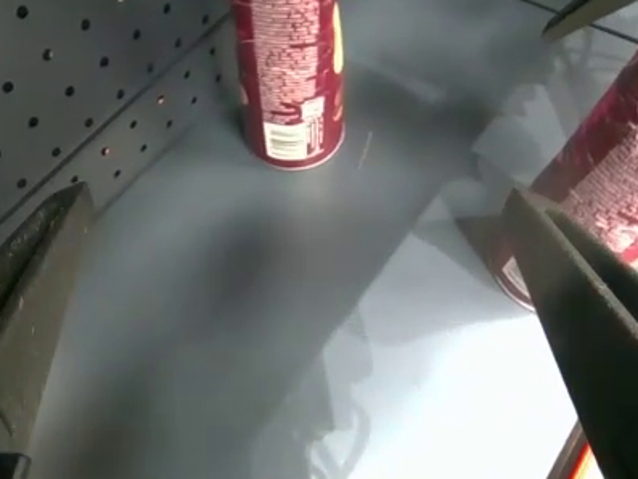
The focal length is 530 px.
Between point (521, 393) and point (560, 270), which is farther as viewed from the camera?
point (521, 393)

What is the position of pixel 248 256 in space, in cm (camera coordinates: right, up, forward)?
(-4.3, -1.0, 30.9)

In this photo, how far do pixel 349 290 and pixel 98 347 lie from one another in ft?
0.466

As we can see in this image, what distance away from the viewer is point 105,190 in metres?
0.296

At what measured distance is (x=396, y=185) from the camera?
0.346 meters

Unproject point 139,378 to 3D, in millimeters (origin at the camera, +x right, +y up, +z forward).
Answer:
(-94, -73, 268)

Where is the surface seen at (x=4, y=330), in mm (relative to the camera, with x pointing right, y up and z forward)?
(-49, -14, 77)

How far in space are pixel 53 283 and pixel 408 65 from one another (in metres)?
0.354

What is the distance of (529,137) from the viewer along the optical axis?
37.1cm

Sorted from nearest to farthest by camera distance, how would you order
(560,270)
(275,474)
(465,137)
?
(560,270) < (275,474) < (465,137)

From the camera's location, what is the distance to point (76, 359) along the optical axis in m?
0.271

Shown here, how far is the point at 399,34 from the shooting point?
418mm

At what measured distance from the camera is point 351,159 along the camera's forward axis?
0.354 meters

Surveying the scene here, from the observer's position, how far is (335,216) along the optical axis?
0.331 meters

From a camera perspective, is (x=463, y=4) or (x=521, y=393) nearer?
(x=521, y=393)

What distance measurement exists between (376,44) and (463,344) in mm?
238

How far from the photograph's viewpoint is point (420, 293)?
1.019ft

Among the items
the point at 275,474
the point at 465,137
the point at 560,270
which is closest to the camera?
the point at 560,270

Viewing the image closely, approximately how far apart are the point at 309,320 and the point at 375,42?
0.768 feet

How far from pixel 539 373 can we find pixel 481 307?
0.043 m

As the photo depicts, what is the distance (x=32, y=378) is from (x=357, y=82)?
1.122ft

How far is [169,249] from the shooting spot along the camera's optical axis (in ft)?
0.995

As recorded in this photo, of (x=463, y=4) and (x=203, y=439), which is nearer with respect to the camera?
(x=203, y=439)
